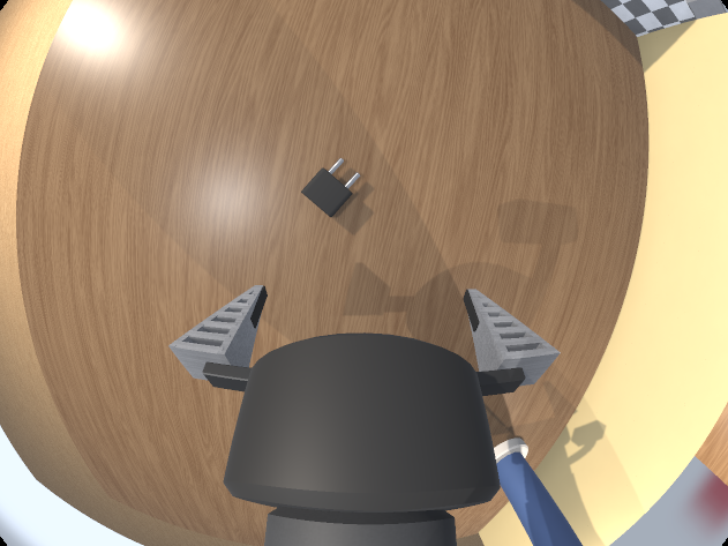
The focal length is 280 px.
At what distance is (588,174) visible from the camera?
266 mm

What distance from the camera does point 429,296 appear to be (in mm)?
276

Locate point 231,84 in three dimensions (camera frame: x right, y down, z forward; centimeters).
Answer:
(-12.4, -17.6, 19.9)

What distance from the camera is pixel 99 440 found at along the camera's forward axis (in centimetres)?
27.7

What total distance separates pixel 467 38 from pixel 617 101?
0.930 feet

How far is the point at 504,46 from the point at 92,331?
61.1 cm

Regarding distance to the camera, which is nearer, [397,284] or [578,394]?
[397,284]

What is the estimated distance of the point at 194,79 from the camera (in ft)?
0.626

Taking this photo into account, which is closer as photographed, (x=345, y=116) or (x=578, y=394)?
(x=345, y=116)

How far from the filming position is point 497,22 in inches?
8.10

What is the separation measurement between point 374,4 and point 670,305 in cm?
57.0

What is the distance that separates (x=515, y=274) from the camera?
0.283 metres

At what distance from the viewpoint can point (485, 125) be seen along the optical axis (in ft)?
0.782

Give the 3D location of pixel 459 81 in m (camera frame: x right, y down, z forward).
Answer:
(0.096, -0.193, 0.224)

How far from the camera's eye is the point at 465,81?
22.4 centimetres

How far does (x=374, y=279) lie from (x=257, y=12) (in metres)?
0.305

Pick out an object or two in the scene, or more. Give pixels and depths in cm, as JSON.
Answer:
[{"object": "charger", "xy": [329, 189], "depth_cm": 22.5}]

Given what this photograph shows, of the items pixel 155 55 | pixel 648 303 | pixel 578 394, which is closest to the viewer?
pixel 155 55
